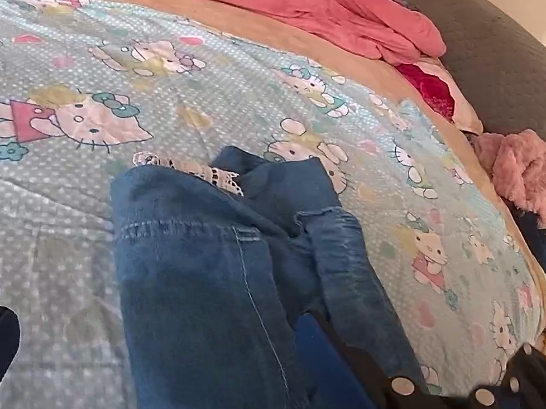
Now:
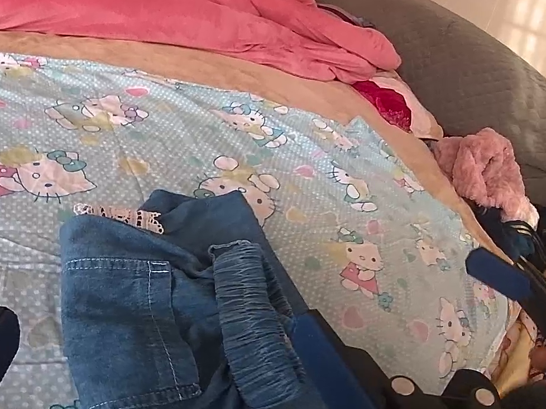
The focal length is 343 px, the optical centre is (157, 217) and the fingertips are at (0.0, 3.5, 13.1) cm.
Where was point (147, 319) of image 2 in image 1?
[242, 295]
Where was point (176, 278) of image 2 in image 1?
[271, 245]
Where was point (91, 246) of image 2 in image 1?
[158, 205]
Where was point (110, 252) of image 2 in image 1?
[183, 214]
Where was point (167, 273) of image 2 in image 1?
[260, 240]
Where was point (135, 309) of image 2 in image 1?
[226, 282]
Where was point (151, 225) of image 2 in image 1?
[228, 186]
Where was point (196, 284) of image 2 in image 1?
[293, 254]
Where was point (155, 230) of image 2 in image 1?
[234, 192]
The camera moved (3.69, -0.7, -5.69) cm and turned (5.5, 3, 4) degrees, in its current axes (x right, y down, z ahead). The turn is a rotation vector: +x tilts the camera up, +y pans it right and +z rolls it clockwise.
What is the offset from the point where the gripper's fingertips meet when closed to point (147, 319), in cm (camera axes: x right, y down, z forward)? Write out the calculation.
In image 1: (242, 295)
Lens distortion: small
Corrected for the turn = (242, 295) rotated by (-5.5, -3, -4) degrees = (232, 324)
Disparity in x = 232 - 147 = 85 px
Pixels from centre = 232 - 157 = 75 px
Depth = (focal length * move right - pixels from centre * move ahead) / disparity = (343 * 3.69 - 75 * (-5.69)) / 85 = (1265.67 - (-426.75)) / 85 = 1692.42 / 85 = 19.9 cm
Right of the camera ~ -0.6 cm
Down from the camera ~ 6.1 cm
Offset = (right, down, depth) - fingertips = (-0.6, 6.1, 19.9) - (0.0, 3.5, 13.1) = (-0.6, 2.6, 6.8) cm
Between the fingers? no
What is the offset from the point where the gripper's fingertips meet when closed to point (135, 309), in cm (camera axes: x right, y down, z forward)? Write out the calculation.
In image 1: (226, 282)
Lens distortion: small
Corrected for the turn = (226, 282) rotated by (-5.5, -3, -4) degrees = (214, 312)
Disparity in x = 214 - 135 = 79 px
Pixels from centre = 214 - 157 = 57 px
Depth = (focal length * move right - pixels from centre * move ahead) / disparity = (343 * 3.69 - 57 * (-5.69)) / 79 = (1265.67 - (-324.33)) / 79 = 1590 / 79 = 20.1 cm
Right of the camera = (x - centre x) * depth / focal length = (135 - 157) * 20.1 / 343 = -1.3 cm
Down from the camera = (y - centre y) * depth / focal length = (309 - 217) * 20.1 / 343 = 5.4 cm
Offset = (right, down, depth) - fingertips = (-1.3, 5.4, 20.1) - (0.0, 3.5, 13.1) = (-1.3, 1.9, 7.0) cm
Between the fingers? no
